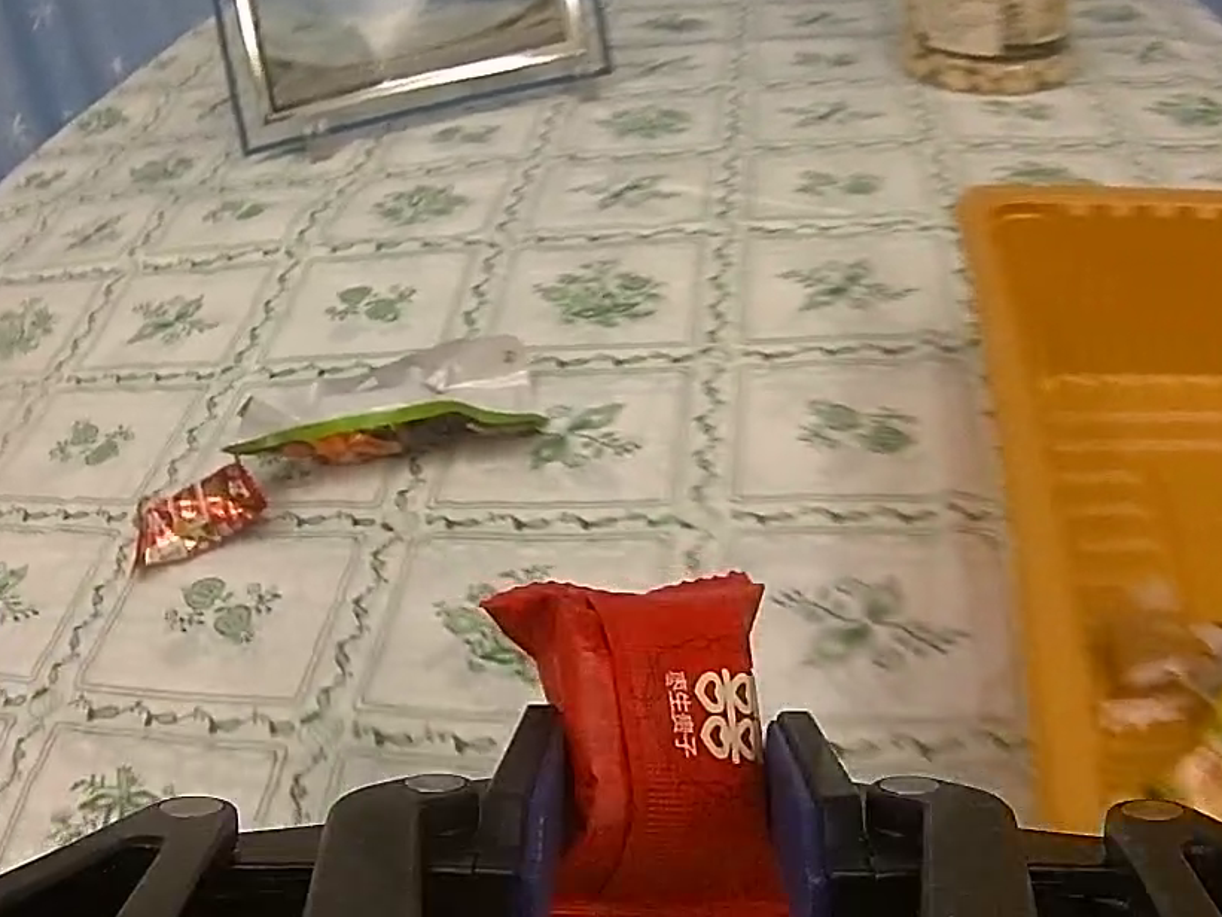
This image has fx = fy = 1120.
Input: The orange plastic tray located at (1161, 337) stays put; if you carried the green packet located at (450, 390) there, would you move it right or left across the image?
Output: Right.
Input: How must the orange plastic tray located at (1161, 337) translate in the camera frame (left/right, up/down, forward/back) to arrive where the red snack packet located at (649, 679) is? No need to be exact.
Output: 18 centimetres to the left; 7 centimetres down; 23 centimetres back.
Input: As the frame is displayed, does the green packet located at (450, 390) sit down or up from the red snack packet located at (649, 679)?
Output: Up.
Input: Relative to the green packet located at (450, 390), is the red snack packet located at (649, 679) farther from or closer to the camera?
Output: Closer.
